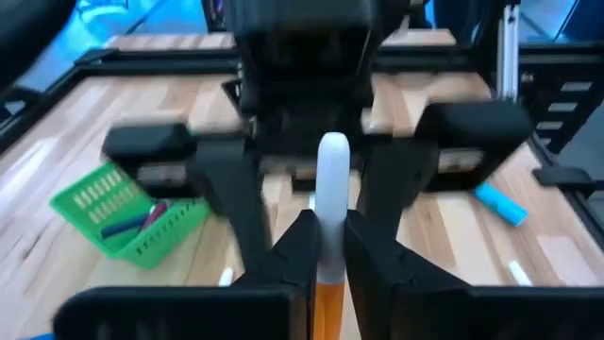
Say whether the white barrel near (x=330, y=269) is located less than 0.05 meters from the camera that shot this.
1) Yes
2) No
2
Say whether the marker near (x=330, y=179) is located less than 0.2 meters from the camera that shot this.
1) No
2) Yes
2
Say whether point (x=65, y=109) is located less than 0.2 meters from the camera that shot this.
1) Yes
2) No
2
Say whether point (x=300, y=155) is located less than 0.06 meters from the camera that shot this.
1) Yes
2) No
2
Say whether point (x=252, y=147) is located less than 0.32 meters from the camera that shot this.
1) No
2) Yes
2
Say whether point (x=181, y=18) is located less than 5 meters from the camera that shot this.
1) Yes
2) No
1
